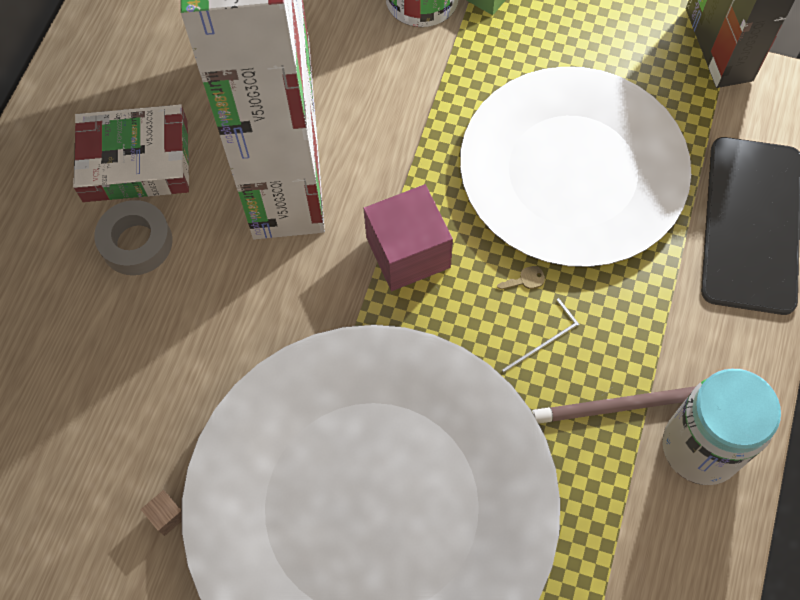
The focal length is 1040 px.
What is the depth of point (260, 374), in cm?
78.2
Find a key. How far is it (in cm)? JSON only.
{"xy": [526, 279], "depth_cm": 82.8}
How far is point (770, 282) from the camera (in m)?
0.82
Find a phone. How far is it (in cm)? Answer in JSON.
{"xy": [752, 226], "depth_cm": 84.1}
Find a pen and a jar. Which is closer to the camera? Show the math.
Pen: pixel (612, 405), depth ≈ 77.8 cm
Jar: pixel (721, 426), depth ≈ 68.1 cm
Depths: 68.1 < 77.8
Closer: jar
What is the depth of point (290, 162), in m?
0.75
